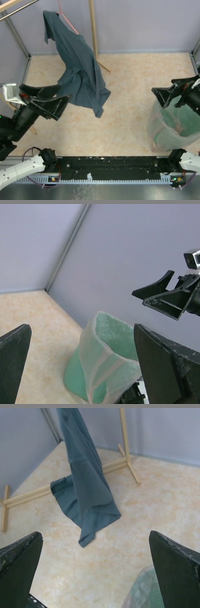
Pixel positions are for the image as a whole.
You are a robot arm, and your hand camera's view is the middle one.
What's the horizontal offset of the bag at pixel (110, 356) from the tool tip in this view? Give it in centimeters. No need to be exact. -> Right: 8cm.
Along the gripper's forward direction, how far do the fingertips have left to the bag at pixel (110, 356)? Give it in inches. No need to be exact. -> 5in.
